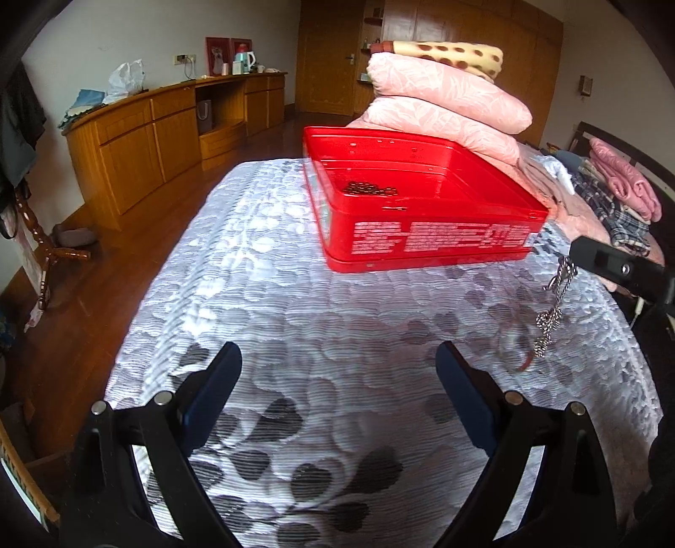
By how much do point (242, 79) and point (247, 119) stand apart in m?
0.398

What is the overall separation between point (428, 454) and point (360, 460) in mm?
39

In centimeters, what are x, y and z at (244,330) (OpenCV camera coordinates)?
(-6.3, 3.5, 16.2)

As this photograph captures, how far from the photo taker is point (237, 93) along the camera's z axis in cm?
166.2

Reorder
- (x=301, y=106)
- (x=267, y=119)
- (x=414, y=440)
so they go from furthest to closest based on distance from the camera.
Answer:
(x=301, y=106)
(x=267, y=119)
(x=414, y=440)

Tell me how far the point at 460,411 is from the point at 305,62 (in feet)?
14.376

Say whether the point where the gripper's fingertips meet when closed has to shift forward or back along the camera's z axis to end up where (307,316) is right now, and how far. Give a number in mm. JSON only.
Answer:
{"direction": "forward", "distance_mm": 47}

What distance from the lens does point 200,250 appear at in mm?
215

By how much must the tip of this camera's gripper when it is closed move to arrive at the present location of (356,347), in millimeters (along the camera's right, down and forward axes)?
(11, 10, 32)

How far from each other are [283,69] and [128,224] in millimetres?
3136

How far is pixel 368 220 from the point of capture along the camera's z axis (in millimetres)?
178

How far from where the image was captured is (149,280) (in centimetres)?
83.5

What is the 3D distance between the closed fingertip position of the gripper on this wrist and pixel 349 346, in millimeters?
34

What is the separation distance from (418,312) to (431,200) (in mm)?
84

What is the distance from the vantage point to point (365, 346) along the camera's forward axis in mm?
163

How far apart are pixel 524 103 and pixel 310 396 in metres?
3.890

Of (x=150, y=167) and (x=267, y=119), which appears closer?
(x=150, y=167)

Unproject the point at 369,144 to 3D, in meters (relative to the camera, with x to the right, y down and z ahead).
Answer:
(0.045, -0.198, 0.352)

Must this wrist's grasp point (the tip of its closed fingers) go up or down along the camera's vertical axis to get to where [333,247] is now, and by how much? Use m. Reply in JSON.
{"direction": "up", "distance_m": 0.057}

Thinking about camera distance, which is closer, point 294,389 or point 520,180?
point 294,389

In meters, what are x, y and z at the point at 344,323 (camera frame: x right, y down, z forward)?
(0.004, 0.031, 0.175)

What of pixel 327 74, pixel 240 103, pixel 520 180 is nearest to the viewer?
pixel 520 180

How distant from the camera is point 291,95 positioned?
3214 mm

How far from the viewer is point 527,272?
239 mm

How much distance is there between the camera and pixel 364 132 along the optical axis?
1.108 feet

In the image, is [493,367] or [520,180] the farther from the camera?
[520,180]

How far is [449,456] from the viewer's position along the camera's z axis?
111 mm
